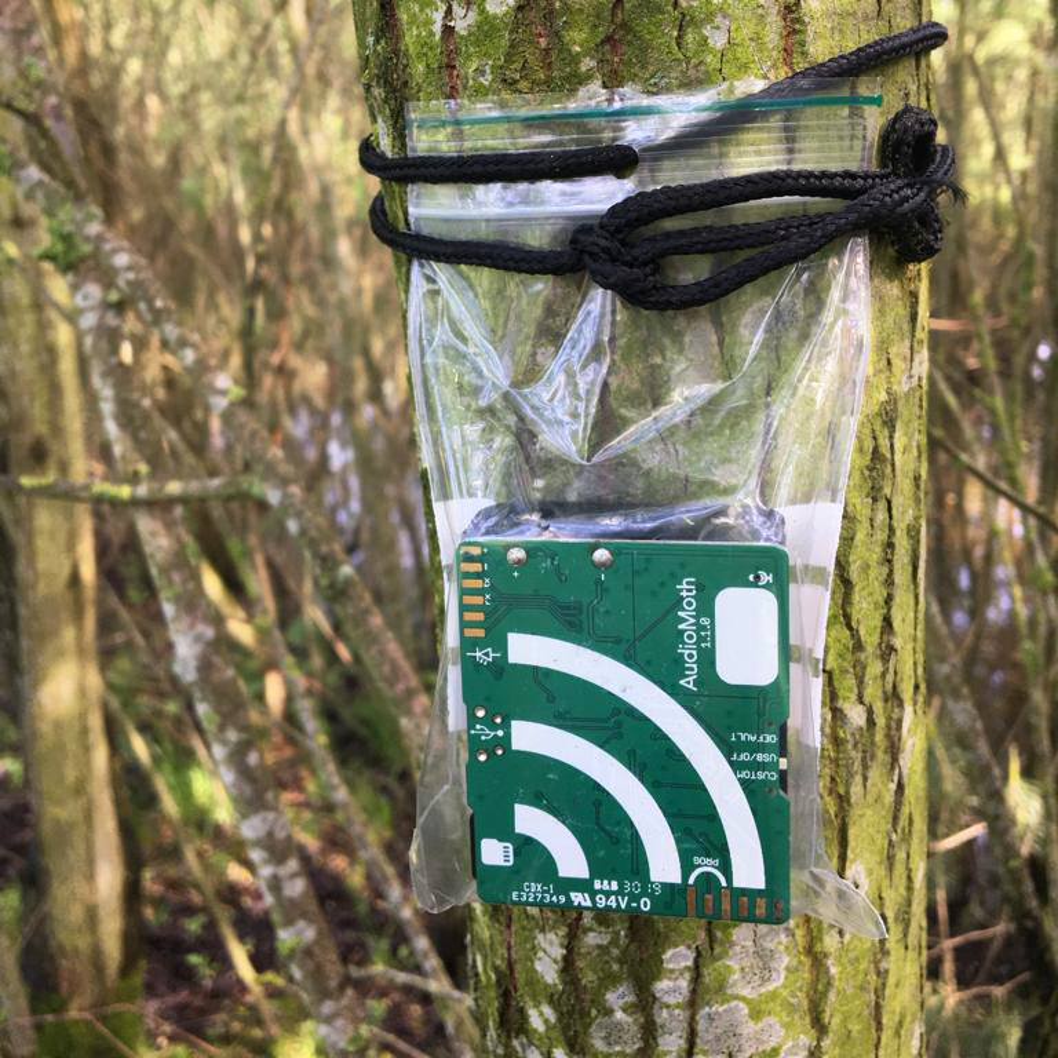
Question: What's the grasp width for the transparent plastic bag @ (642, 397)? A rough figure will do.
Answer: approx. 71 mm

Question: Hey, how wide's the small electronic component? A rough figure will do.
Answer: approx. 52 mm

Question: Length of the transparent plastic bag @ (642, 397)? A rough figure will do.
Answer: approx. 131 mm

